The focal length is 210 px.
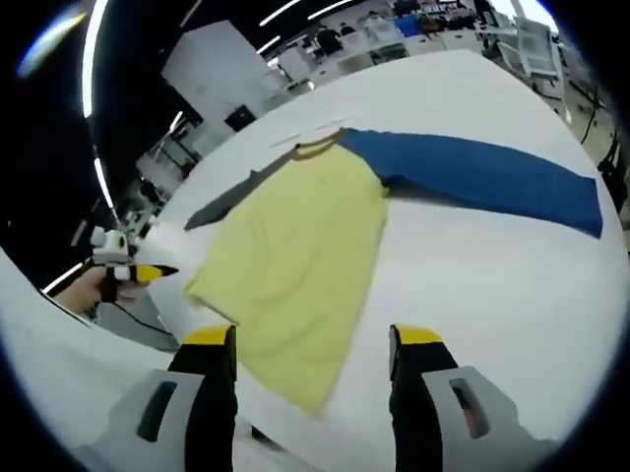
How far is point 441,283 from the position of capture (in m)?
0.14

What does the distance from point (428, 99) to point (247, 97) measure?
3113mm

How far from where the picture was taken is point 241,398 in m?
0.17

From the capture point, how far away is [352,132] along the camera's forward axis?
13.93 inches

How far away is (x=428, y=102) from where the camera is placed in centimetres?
29.9

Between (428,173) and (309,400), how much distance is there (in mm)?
264

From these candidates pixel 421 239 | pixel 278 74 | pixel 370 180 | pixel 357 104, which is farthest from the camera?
pixel 278 74

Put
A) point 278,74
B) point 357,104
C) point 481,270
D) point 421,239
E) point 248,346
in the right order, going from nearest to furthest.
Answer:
1. point 481,270
2. point 421,239
3. point 248,346
4. point 357,104
5. point 278,74

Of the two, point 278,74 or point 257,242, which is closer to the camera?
point 257,242

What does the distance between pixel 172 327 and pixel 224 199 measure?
0.36 meters

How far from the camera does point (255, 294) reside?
24.8 cm

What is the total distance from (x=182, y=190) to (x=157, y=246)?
0.68 metres

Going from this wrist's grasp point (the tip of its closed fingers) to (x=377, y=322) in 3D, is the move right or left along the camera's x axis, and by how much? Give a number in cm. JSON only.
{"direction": "right", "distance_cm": 4.3}

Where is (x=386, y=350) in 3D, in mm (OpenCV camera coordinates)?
(58, 89, 137)

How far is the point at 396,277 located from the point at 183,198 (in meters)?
1.28

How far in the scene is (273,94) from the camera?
7.417 ft

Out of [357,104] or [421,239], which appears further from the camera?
[357,104]

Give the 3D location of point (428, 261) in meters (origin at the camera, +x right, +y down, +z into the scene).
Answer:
(0.101, 0.022, 0.160)

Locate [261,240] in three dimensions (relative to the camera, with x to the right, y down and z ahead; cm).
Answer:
(-7.6, 0.7, 30.9)

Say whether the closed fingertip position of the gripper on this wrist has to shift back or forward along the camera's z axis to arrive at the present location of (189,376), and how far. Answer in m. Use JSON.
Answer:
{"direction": "back", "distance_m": 0.074}

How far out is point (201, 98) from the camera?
8.331 ft

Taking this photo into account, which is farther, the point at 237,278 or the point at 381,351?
the point at 237,278

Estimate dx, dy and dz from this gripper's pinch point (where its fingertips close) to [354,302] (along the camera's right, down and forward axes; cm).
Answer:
(2.7, 0.4, 4.9)

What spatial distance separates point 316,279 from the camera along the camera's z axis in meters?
0.21

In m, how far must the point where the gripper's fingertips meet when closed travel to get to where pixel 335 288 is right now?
0.07

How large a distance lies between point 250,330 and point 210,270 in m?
0.18

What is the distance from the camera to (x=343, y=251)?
21.5 cm
